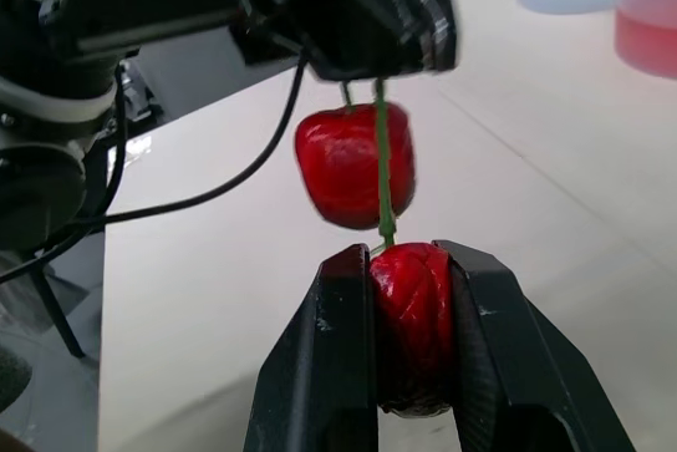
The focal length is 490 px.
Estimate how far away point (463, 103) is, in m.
0.519
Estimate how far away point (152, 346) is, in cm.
39.1
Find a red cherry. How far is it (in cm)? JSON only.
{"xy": [415, 355], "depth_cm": 7.3}
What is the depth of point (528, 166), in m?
0.423
